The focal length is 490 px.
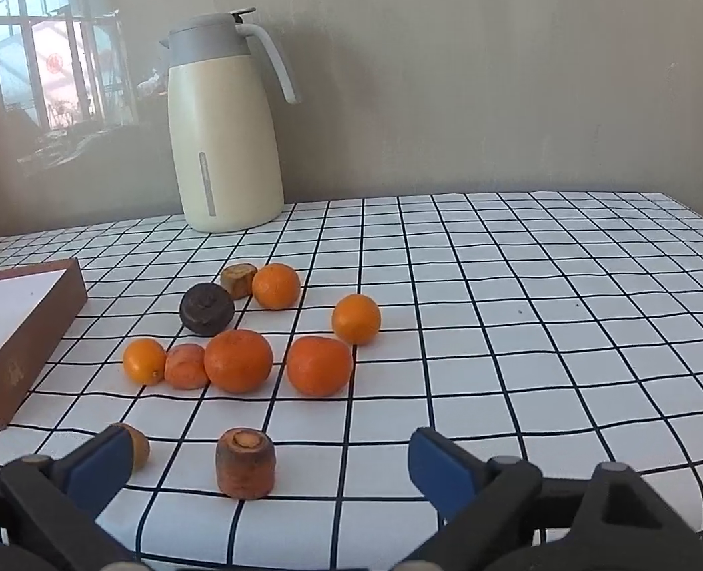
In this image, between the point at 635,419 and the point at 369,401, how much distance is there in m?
0.16

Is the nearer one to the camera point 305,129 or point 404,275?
point 404,275

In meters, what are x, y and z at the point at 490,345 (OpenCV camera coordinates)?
(0.097, 0.040, 0.335)

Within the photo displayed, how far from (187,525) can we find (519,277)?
341 millimetres

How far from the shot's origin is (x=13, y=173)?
0.72 m

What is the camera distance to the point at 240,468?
0.22 meters

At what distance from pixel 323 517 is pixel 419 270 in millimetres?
284

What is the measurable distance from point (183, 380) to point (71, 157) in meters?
0.60

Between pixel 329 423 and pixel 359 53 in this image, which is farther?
pixel 359 53

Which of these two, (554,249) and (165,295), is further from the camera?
(554,249)

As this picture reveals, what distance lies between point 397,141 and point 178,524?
0.59 m

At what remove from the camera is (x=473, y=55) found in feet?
2.06

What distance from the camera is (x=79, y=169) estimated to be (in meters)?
0.72

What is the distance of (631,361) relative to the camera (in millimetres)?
300

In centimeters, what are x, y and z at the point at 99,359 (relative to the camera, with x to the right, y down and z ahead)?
(-19.6, 5.7, 35.0)

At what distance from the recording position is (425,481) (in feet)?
0.40

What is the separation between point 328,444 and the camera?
0.847 ft

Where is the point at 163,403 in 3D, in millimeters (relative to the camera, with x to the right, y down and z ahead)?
(-119, 76, 297)

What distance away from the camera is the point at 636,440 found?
0.763 feet

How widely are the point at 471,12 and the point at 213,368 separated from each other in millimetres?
590

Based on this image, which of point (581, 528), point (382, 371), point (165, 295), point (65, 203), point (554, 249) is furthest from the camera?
point (65, 203)

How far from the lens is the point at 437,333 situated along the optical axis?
0.36 metres

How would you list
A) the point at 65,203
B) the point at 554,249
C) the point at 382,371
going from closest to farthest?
the point at 382,371
the point at 554,249
the point at 65,203
